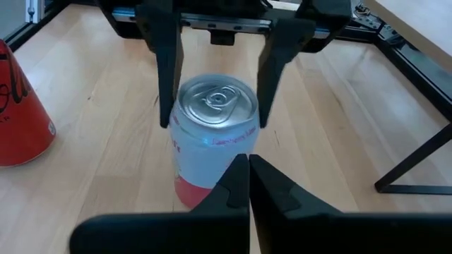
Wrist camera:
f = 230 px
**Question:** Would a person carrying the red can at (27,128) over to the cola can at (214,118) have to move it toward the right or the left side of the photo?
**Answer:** right

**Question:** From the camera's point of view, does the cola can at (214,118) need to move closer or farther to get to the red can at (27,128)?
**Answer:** farther

